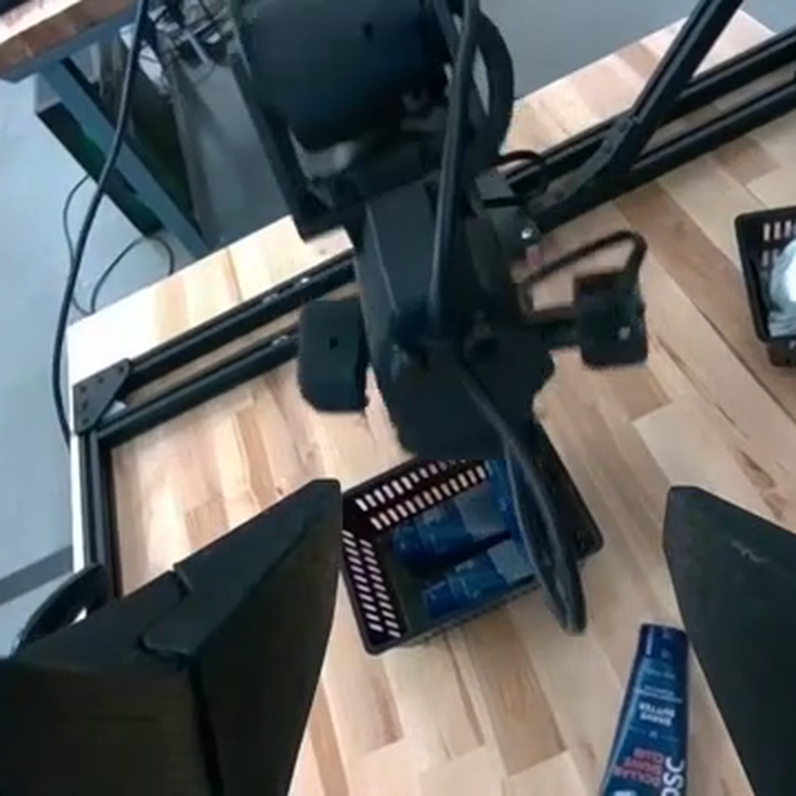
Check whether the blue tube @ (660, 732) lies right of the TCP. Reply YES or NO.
YES.
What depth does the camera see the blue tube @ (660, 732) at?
Around 39.0 centimetres.
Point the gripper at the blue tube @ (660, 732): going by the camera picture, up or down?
Down.
